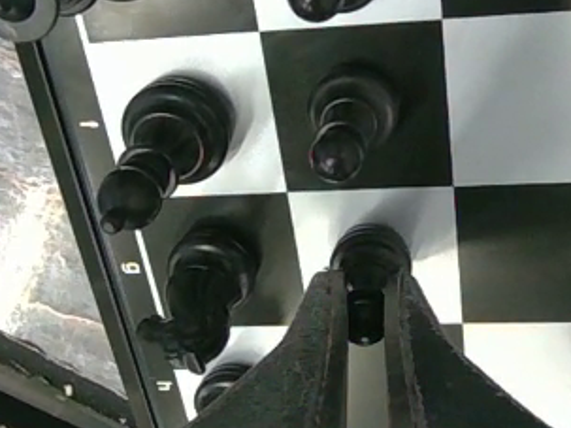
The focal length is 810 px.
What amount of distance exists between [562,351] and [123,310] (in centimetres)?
9.4

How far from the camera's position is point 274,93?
0.481ft

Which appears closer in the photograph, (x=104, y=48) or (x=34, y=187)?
(x=104, y=48)

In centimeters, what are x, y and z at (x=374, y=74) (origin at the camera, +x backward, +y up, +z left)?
(-13.9, 2.4, -1.6)

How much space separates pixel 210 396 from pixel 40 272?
0.054 meters

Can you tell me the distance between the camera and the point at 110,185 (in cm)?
12.7

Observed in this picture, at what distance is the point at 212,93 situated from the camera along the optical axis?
14.9 cm

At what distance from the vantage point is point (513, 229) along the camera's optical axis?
0.149m

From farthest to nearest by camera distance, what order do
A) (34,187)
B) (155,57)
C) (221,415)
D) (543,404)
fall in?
(34,187)
(543,404)
(155,57)
(221,415)

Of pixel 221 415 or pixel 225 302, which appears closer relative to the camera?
pixel 221 415

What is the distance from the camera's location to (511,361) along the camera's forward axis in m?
0.165

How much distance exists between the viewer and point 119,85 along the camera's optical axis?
153mm

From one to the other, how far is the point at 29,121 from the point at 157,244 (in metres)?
0.041

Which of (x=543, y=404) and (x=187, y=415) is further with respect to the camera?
(x=187, y=415)

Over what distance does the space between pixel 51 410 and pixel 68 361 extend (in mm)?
26

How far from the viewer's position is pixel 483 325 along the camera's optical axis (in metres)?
0.162

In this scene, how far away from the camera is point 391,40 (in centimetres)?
13.7

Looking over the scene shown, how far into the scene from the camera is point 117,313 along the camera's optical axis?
0.595ft

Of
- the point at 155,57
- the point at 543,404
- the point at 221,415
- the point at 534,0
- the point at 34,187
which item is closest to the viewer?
the point at 221,415

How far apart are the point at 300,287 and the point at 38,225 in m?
0.067

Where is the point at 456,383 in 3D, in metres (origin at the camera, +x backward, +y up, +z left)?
(-0.092, -0.019, -0.020)

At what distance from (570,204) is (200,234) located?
0.071 meters

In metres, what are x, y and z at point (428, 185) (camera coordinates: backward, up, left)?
(-0.149, 0.005, -0.027)
